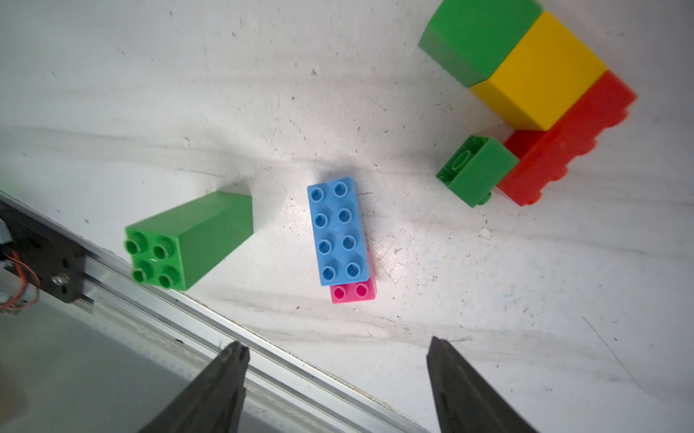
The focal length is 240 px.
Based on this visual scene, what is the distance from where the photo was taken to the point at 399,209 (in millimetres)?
177

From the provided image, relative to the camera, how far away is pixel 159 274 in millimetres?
128

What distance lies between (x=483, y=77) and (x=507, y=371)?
0.704 feet

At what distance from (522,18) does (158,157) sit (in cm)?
24.7

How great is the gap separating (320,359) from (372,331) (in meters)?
0.061

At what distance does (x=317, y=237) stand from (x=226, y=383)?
92mm

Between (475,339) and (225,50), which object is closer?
(225,50)

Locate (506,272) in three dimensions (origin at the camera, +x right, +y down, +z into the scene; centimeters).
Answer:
(12.4, 3.8, 17.8)

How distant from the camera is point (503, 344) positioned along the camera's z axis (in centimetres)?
19.6

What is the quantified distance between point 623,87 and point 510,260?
0.106 meters

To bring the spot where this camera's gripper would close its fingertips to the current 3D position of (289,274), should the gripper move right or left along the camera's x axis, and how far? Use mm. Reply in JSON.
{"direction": "left", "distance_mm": 42}

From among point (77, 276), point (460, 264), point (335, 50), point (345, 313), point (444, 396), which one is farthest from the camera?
point (77, 276)

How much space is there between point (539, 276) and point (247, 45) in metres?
0.253

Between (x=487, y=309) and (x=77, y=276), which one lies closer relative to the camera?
(x=487, y=309)

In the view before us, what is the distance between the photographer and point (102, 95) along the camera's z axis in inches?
7.43

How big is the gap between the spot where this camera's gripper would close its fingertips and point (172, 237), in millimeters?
97

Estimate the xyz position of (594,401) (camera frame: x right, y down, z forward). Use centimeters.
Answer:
(20.9, 14.0, 19.8)

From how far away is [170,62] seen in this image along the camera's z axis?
172mm

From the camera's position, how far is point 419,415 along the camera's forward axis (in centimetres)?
23.3

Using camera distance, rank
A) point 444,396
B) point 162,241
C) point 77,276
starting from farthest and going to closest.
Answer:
1. point 77,276
2. point 162,241
3. point 444,396

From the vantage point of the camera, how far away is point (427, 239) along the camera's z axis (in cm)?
18.0

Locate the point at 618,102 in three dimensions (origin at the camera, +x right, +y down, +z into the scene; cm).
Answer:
(13.0, -4.9, 11.2)

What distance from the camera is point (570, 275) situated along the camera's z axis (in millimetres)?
171

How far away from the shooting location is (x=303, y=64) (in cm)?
15.9

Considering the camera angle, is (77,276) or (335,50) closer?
(335,50)

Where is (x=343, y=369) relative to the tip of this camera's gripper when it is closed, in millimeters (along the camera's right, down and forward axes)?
(5, 86, 136)

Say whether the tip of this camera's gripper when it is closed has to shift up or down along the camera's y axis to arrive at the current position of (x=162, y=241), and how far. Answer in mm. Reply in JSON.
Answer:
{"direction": "up", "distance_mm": 39}
